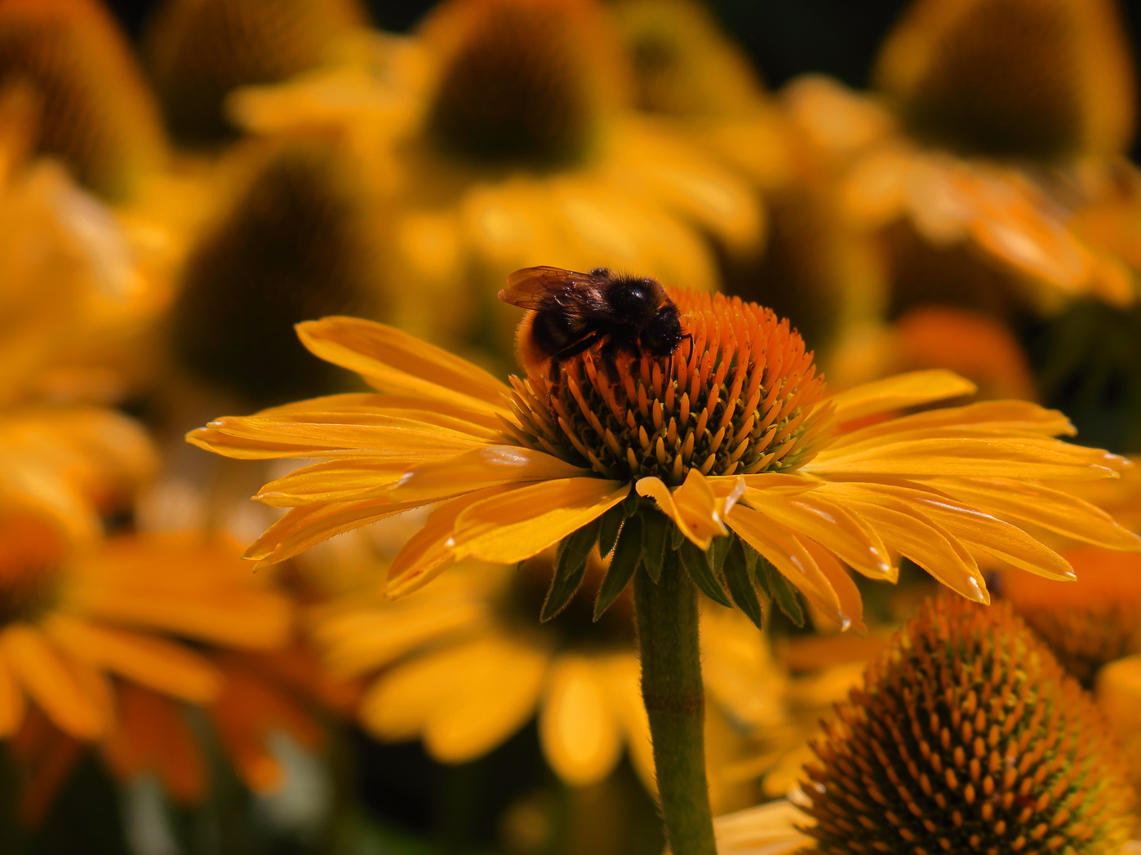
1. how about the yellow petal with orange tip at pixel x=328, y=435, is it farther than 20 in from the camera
no
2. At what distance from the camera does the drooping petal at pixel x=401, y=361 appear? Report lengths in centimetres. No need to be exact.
approx. 19 cm
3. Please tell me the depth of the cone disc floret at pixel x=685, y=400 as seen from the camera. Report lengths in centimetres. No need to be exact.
approx. 18 cm
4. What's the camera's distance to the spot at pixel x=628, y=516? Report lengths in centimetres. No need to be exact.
approx. 17 cm
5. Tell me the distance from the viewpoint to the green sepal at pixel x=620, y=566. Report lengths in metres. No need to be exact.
approx. 0.17 m
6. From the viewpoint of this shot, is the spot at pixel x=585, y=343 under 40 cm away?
yes
